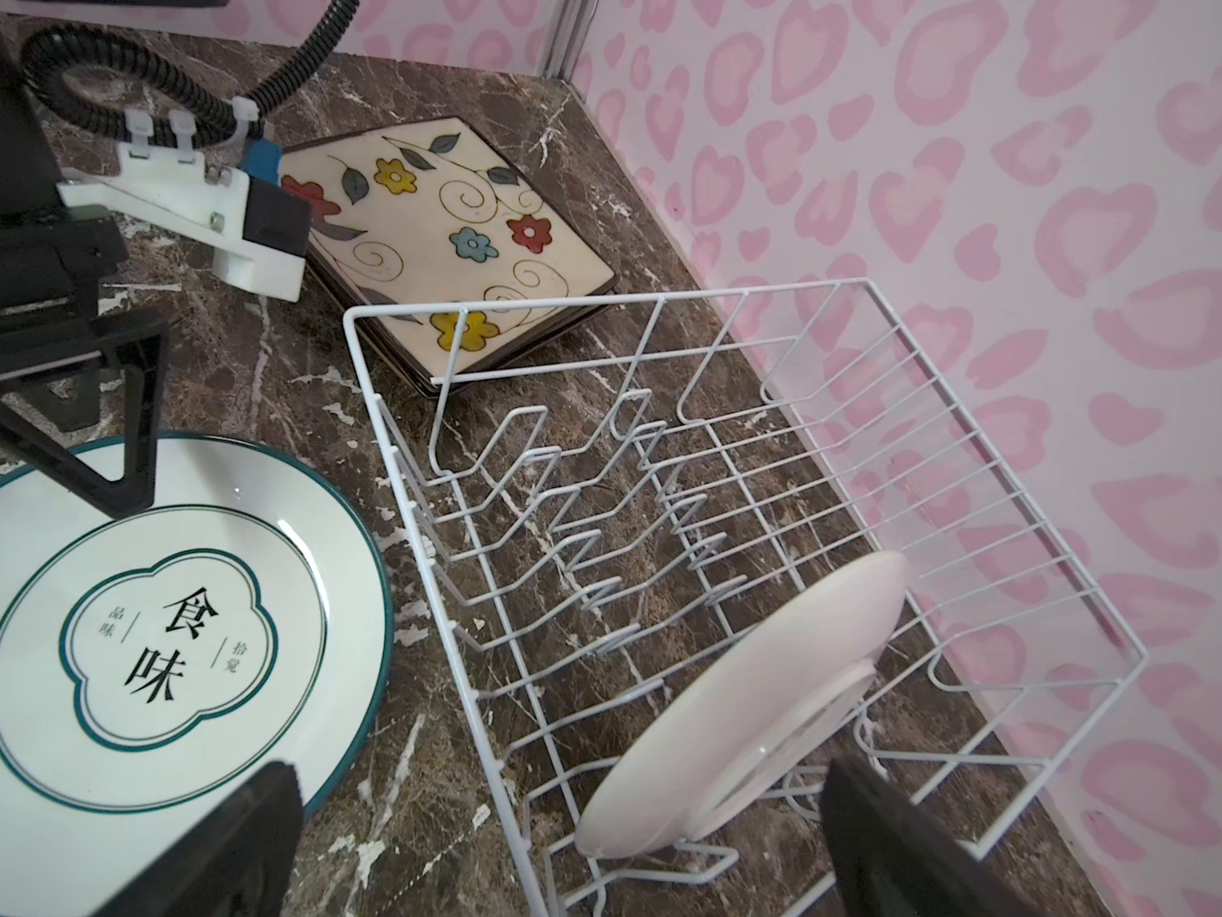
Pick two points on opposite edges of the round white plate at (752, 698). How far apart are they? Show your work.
True size ≈ 16.8 cm
Edges: (593, 858), (905, 580)
Size in the image = √((905 − 593)² + (858 − 580)²) = 418 px
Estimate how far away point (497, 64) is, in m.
0.69
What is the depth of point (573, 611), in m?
0.36
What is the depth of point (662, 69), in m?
0.59
